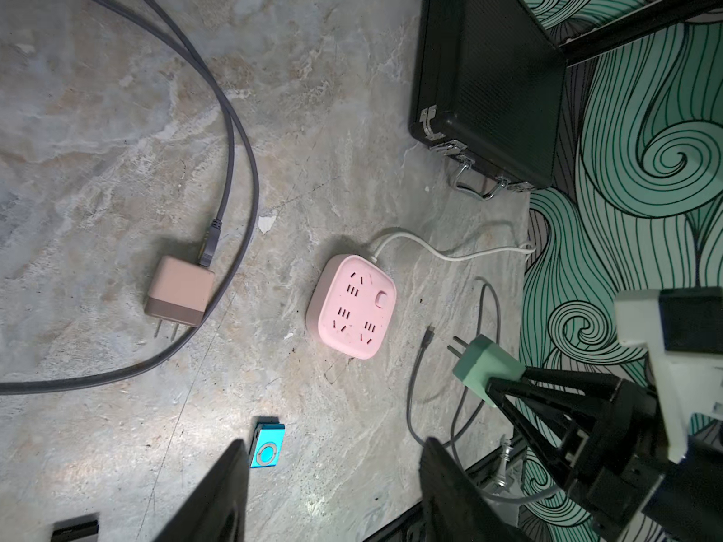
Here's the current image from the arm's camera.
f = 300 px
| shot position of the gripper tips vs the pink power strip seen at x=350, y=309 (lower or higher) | lower |
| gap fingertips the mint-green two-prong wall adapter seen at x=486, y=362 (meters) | 0.217 |
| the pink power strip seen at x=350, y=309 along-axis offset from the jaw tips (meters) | 0.217 |
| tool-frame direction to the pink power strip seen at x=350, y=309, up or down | down |
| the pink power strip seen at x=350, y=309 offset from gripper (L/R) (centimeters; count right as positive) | 1.8 |
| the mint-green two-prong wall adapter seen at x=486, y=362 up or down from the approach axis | down |
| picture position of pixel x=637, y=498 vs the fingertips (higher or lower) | lower |
